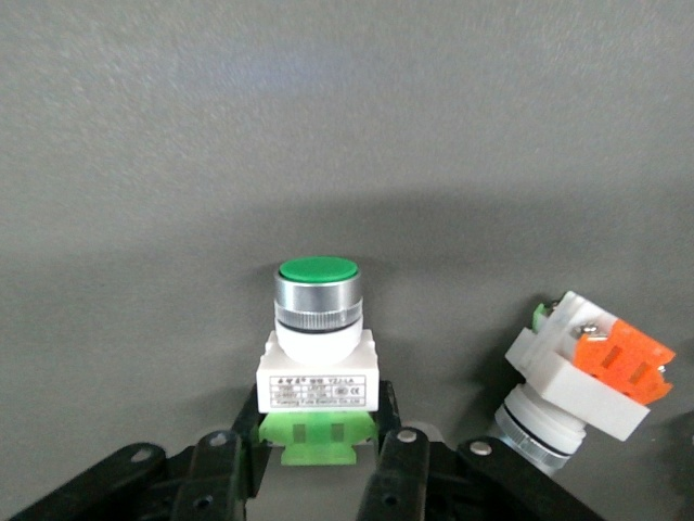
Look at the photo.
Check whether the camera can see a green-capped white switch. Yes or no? yes
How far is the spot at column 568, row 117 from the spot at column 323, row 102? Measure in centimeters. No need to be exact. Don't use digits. eight centimetres
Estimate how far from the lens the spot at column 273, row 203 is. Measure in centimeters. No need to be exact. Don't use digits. fourteen centimetres
